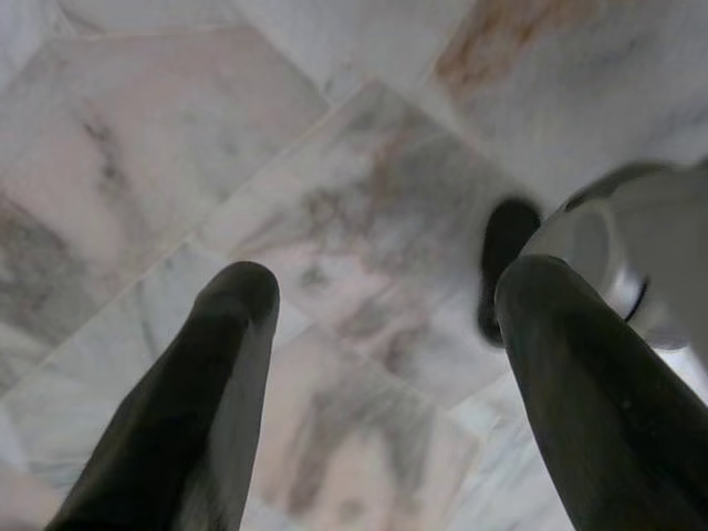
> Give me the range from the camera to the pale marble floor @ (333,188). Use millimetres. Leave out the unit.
583
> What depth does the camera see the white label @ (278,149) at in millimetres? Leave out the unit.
Not in this picture
